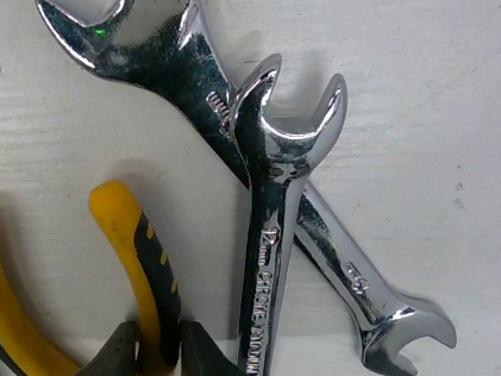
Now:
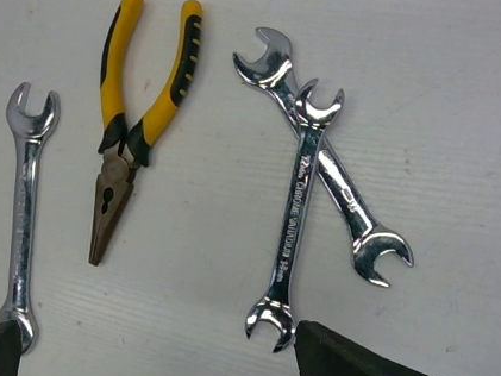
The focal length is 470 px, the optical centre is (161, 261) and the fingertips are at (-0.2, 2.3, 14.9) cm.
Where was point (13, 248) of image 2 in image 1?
out of view
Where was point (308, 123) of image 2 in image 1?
[269, 166]
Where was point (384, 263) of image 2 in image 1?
[413, 348]
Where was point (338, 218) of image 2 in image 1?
[332, 291]
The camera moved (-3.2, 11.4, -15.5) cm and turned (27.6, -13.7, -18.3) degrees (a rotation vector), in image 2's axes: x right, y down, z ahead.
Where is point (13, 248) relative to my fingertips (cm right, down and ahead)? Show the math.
Same point in image 1: out of view, so can't triangulate
Depth ≈ 32.2 cm
Right of the camera = (x - centre x) × depth / focal length = (13 - 161) × 32.2 / 470 = -10.1 cm
Down from the camera = (y - centre y) × depth / focal length = (248 - 261) × 32.2 / 470 = -0.9 cm
From the fingertips = (right, down, depth) - fingertips = (-10.1, -0.9, 32.2) - (-0.2, 2.3, 14.9) = (-9.9, -3.2, 17.3) cm
Between the fingers? no
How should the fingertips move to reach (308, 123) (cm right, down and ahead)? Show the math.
Same point in image 1: (269, 166)
Lens distortion: small
Corrected for the turn = (269, 166) rotated by (-27.6, 13.7, 18.3) degrees = (394, 462)
Disparity in y = 462 - 123 = 339 px
Pixels from centre = 462 - 261 = 201 px
Depth = (focal length × move down - pixels from centre × move ahead) / disparity = (470 × 11.4 - 201 × (-15.5)) / 339 = (5358 - (-3115.5)) / 339 = 8473.5 / 339 = 25.0 cm
Right of the camera = (x - centre x) × depth / focal length = (308 - 161) × 25.0 / 470 = 7.8 cm
Down from the camera = (y - centre y) × depth / focal length = (123 - 261) × 25.0 / 470 = -7.3 cm
From the fingertips = (right, down, depth) - fingertips = (7.8, -7.3, 25.0) - (-0.2, 2.3, 14.9) = (8.0, -9.6, 10.1) cm
Between the fingers? no
